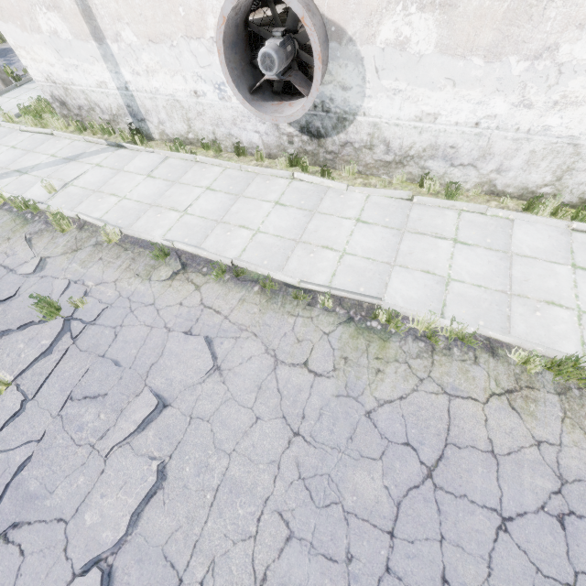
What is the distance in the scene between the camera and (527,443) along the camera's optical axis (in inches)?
150

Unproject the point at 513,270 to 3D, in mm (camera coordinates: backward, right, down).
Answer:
(-5371, 4037, -411)

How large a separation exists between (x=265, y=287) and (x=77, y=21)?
332 inches

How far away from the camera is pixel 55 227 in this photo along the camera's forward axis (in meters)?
6.88

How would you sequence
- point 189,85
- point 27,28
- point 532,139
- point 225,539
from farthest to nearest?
point 27,28 → point 189,85 → point 532,139 → point 225,539

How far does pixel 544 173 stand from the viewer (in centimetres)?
585

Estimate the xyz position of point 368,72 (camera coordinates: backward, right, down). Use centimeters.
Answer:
(-571, 147, -430)

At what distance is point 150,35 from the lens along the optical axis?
22.5 ft

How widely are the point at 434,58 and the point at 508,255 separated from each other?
3801 millimetres

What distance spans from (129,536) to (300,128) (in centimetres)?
815

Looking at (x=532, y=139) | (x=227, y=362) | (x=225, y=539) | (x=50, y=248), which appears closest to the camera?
(x=225, y=539)

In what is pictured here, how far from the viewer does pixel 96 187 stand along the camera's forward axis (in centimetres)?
811

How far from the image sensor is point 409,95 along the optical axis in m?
5.73

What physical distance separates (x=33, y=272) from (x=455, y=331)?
831 cm

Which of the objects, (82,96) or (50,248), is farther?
(82,96)

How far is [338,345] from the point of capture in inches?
189

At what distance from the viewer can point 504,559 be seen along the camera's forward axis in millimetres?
3197

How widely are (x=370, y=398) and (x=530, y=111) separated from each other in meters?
5.75

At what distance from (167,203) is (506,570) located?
28.4 ft

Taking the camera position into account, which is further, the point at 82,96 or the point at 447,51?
the point at 82,96

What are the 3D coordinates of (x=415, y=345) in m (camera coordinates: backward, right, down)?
(-4.70, 1.96, 0.84)

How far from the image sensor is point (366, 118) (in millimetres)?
6375

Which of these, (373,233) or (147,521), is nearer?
(147,521)
